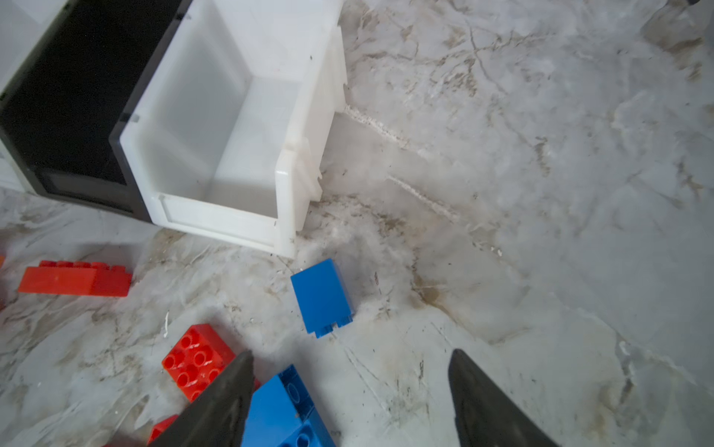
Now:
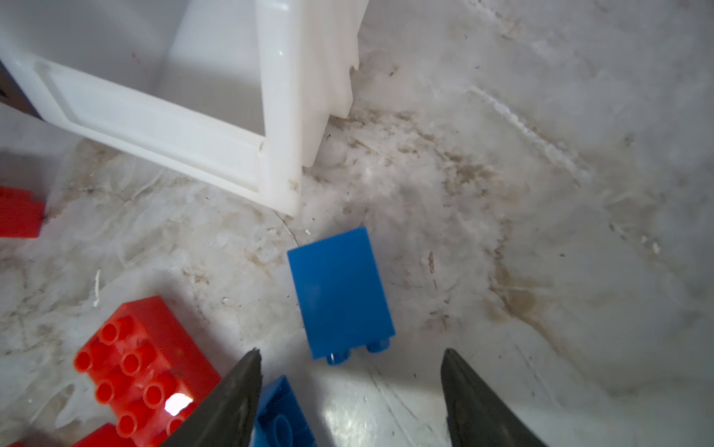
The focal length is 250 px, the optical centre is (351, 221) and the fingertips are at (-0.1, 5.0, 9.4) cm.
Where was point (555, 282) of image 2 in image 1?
[448, 280]
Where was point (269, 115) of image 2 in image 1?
[279, 207]
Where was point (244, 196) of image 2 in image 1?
[264, 250]
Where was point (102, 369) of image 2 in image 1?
[179, 368]
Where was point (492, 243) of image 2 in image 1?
[409, 262]
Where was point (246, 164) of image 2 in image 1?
[266, 233]
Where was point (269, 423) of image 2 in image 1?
[285, 382]
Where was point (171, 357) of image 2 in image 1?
[222, 355]
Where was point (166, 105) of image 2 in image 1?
[223, 208]
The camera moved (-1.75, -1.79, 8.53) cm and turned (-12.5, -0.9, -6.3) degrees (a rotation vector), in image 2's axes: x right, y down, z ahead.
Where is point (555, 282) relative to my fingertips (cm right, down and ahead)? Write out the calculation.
Match in image 1: (448, 280)
Lens distortion: small
With the camera's turn undone = (448, 280) rotated by (12.5, 0.9, 6.3) degrees = (445, 235)
Shift in x = 445 - 555 = -110 px
Pixels from centre = 445 - 351 = 94 px
Depth = (focal length * move right - pixels from centre * move ahead) / shift = (250 * (-1.75) - 94 * 8.53) / (-110) = (-437.5 - 801.82) / (-110) = -1239.32 / (-110) = 11.3 cm
Right of the camera ≈ 9.2 cm
Down from the camera ≈ 2.6 cm
Offset = (right, down, depth) - fingertips = (9.2, 2.6, 11.3) - (-0.1, 5.0, 9.4) = (9.3, -2.4, 1.9) cm
Between the fingers? no
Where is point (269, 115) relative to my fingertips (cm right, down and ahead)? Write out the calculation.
Match in image 1: (279, 207)
Lens distortion: small, but non-square pixels can throw off triangulation
Estimated depth ≈ 7.5 cm
Right of the camera ≈ -2.5 cm
Down from the camera ≈ -3.0 cm
Offset = (right, down, depth) - fingertips = (-2.5, -3.0, 7.5) - (-0.1, 5.0, 9.4) = (-2.4, -8.0, -1.9) cm
Between the fingers? no
